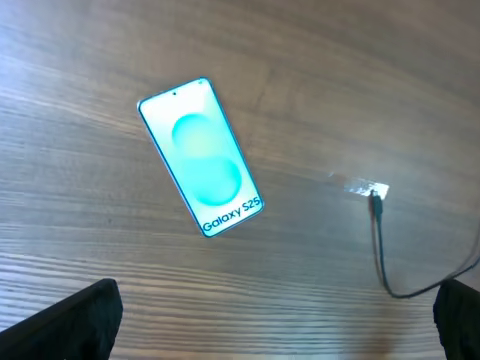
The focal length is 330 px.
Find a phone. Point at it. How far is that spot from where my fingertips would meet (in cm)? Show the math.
Where the fingertips would meet: pixel (277, 295), depth ≈ 9.5 cm
Phone: pixel (183, 115), depth ≈ 29.7 cm
Forward = object depth − fingertip depth = 29.7 − 9.5 = 20.2 cm
Right of the fingertips ≈ -8.8 cm
Down from the fingertips ≈ -9.4 cm
Straight-line distance = √(forward² + right² + down²) = √(20.2² + (-8.8)² + (-9.4)²) = 24.0 cm
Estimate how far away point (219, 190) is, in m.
0.322
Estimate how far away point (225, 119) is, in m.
0.312
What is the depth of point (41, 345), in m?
0.064
